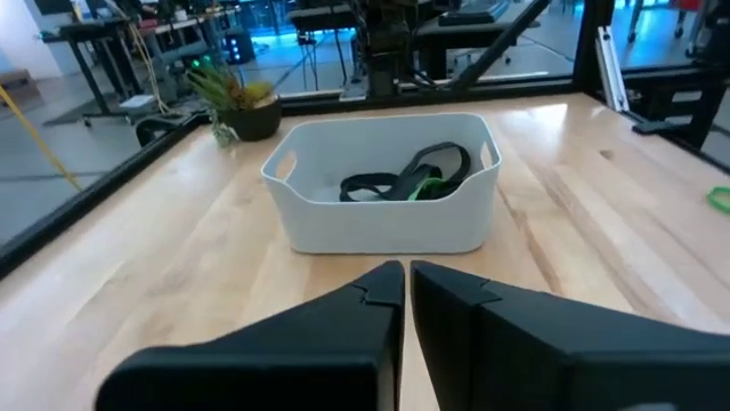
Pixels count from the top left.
Prompt: What's the distance to the point at (567, 287) from the camera position (cm)? A rough figure will do. Digits only.
Response: 27

Prompt: What's the distance to the point at (111, 41) from the camera position (cm)? A rough figure will do. Digits only.
Response: 342

Prompt: What's the distance to the point at (306, 95) from the camera position (cm)? A rough figure will do. Digits only.
Response: 77

Prompt: What's the distance to the point at (657, 98) from the camera position (cm)? A rough figure will do. Digits only.
Response: 64

Prompt: What's the distance to the point at (226, 280) from the camera position (cm)? A rough figure will do. Digits only.
Response: 32

Prompt: What's the distance to the point at (589, 94) from the camera position (cm)? A rough figure will do. Digits only.
Response: 64

Prompt: Camera distance of the point at (243, 172) (cm)? A rough figure will do. Digits only.
Response: 50

Prompt: The point at (111, 41) is how far from the point at (567, 287) (cm)? A rough figure will do. Digits only.
Response: 437

